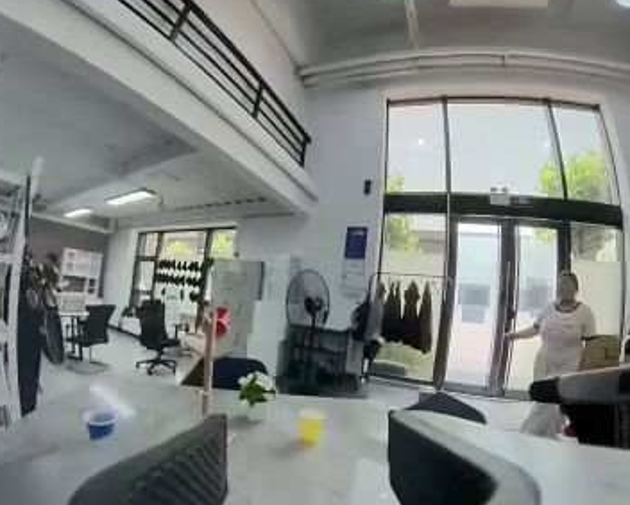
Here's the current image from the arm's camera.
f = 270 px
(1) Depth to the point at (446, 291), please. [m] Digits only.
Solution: 3.497
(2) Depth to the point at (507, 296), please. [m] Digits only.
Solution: 3.218
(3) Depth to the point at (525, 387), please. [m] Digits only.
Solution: 2.867
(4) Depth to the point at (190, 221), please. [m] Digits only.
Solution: 5.132
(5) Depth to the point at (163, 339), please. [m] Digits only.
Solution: 3.860
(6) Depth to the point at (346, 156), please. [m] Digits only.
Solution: 4.217
